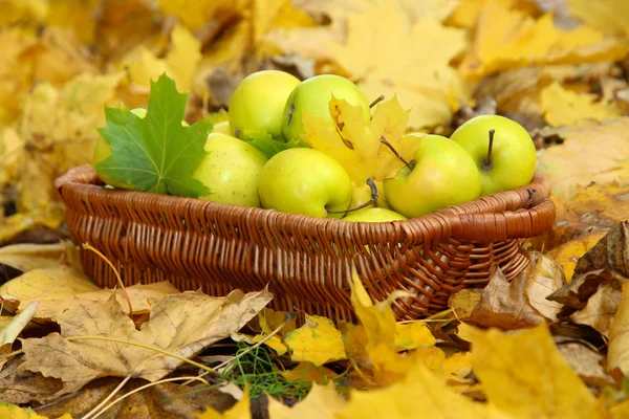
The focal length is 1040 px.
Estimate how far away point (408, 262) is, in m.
0.774
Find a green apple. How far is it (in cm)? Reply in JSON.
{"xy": [433, 178], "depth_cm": 82.1}
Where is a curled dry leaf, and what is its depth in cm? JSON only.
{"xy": [132, 360], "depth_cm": 76.4}
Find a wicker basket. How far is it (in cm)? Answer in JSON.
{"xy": [303, 245], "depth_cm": 79.1}
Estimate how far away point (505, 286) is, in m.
0.756
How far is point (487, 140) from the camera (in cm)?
86.8
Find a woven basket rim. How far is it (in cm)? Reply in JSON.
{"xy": [415, 223], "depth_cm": 75.9}
